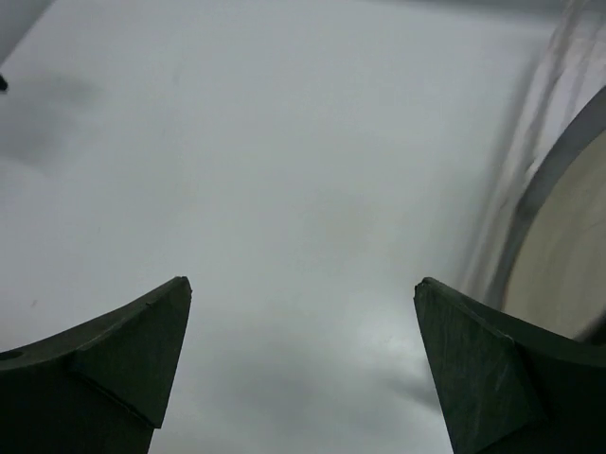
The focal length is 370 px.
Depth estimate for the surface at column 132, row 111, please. 557 millimetres from the camera.
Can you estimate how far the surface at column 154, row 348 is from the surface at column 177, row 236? I'd say 375 millimetres.
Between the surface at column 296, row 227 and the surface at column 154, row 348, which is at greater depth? The surface at column 296, row 227 is more distant.
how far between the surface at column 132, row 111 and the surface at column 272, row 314 About 383 millimetres.
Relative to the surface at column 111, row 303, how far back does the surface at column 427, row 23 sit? The surface at column 427, row 23 sits 69 millimetres further back.
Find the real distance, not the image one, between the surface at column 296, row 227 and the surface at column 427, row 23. About 350 millimetres.
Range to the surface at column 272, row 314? Estimated at 412 millimetres.
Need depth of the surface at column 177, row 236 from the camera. Looks like 467 millimetres.
